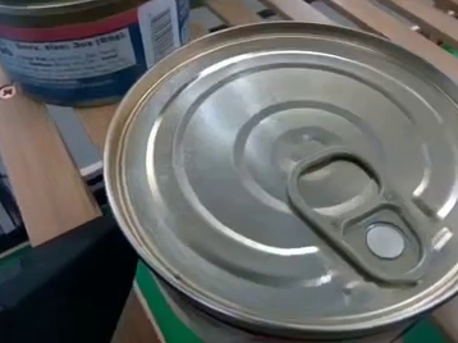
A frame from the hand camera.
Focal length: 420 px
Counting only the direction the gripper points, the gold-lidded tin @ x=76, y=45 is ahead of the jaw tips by 5 cm.
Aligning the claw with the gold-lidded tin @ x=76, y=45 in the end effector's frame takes 7 cm to the left and 4 cm up.
